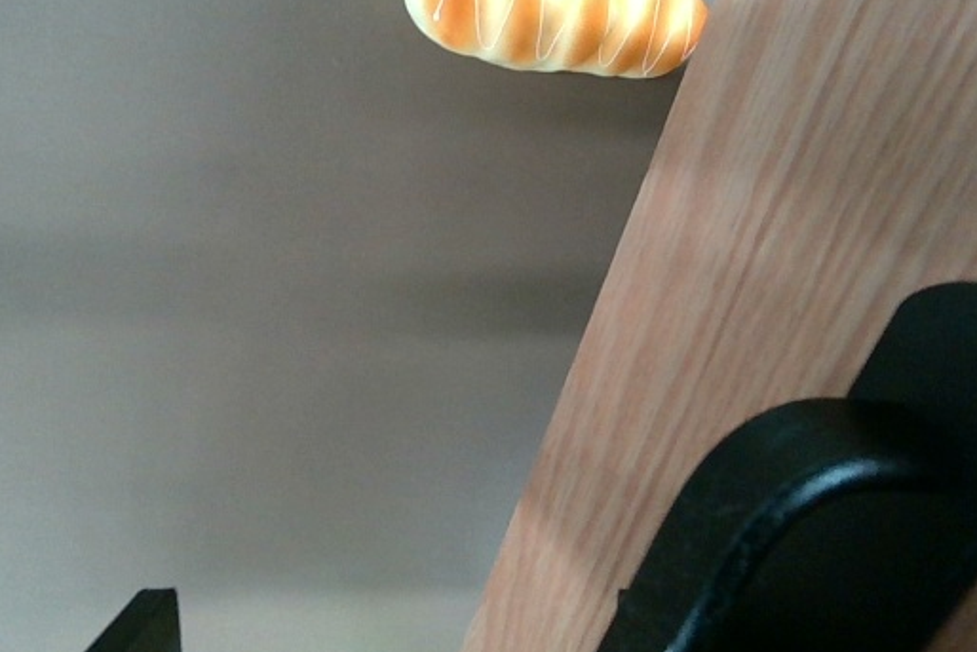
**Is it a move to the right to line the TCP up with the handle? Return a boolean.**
True

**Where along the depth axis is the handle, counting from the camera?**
Depth: 96 mm.

